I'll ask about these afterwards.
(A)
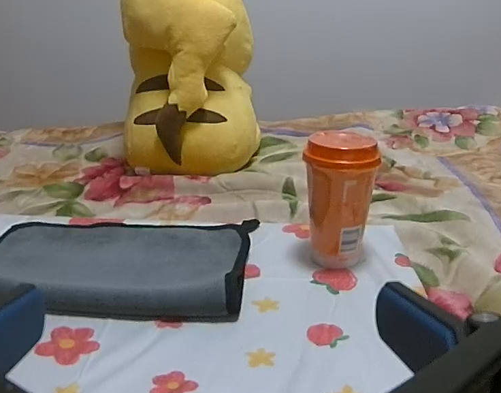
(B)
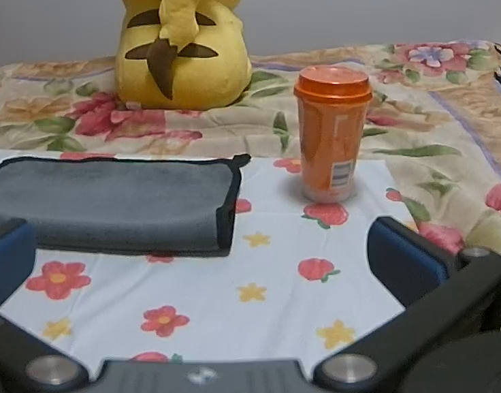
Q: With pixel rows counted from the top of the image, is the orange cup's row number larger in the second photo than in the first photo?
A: no
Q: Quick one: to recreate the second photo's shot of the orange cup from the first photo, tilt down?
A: yes
